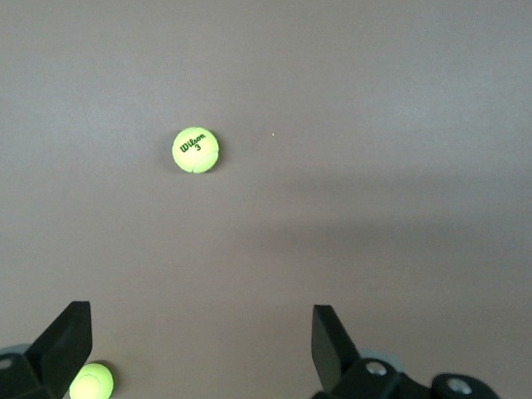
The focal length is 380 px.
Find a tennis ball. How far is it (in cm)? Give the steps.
Pixel: (196, 145)
Opposite edges: (172, 150), (218, 150)
Span in pixels = 218 - 172 = 46 px
Actual span ≈ 6.6 cm
Distance = focal length * actual span / span in pixels = 380 * 6.6 / 46 = 54.5 cm
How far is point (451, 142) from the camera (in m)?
0.592
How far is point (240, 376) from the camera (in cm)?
63.4
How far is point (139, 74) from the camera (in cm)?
58.6
